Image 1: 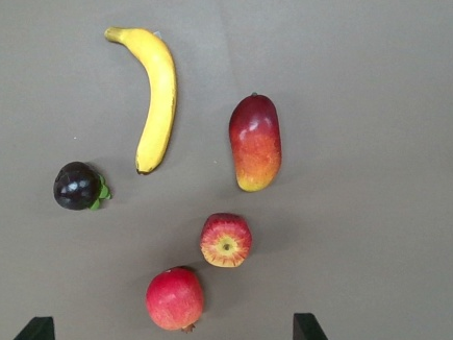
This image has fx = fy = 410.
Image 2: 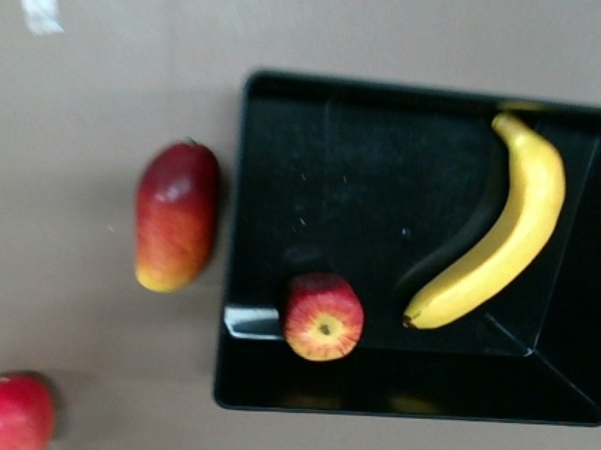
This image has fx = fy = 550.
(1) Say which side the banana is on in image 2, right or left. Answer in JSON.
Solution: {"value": "right"}
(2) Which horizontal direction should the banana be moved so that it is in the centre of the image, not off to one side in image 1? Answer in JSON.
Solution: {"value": "right"}
